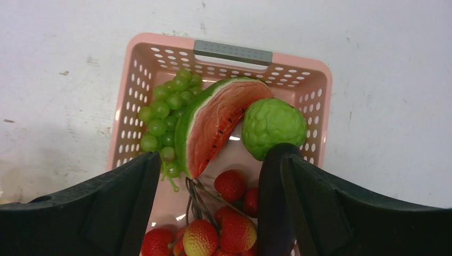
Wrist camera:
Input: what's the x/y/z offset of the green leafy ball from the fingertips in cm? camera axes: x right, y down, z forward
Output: (5.5, -2.0, 8.6)
